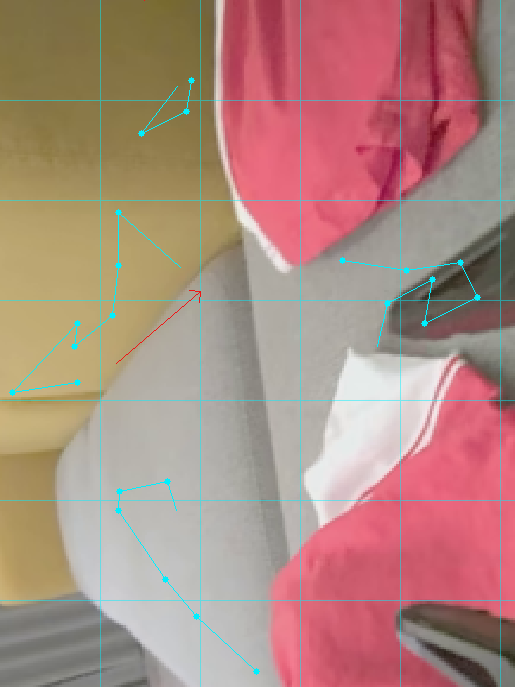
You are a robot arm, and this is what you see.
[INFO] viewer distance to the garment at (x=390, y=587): 0.238 meters
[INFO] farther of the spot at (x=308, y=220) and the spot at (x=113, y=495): the spot at (x=113, y=495)
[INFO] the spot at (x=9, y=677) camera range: 3.336 meters
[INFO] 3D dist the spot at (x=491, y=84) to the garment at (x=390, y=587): 0.186 meters
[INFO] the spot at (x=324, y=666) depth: 0.235 meters
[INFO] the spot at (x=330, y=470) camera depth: 0.298 meters
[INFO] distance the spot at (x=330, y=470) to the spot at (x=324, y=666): 0.091 meters
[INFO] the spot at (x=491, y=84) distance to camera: 0.242 meters
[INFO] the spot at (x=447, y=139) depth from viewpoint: 0.256 meters
